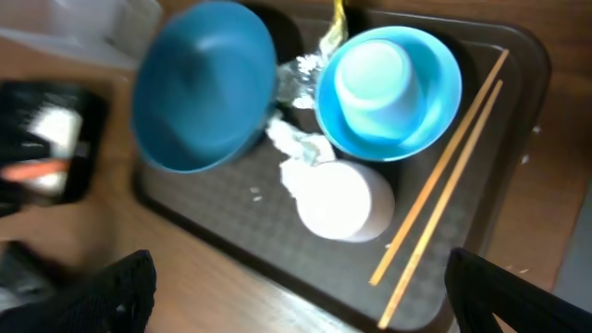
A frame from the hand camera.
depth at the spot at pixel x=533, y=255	23.7 centimetres
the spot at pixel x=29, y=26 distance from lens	53.4 centimetres
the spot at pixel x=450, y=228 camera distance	26.0 centimetres
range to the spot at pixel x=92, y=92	46.5 centimetres
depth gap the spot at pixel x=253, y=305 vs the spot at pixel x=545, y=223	8.1 centimetres
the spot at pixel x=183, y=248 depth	36.5 centimetres
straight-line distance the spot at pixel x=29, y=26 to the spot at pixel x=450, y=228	73.5 centimetres
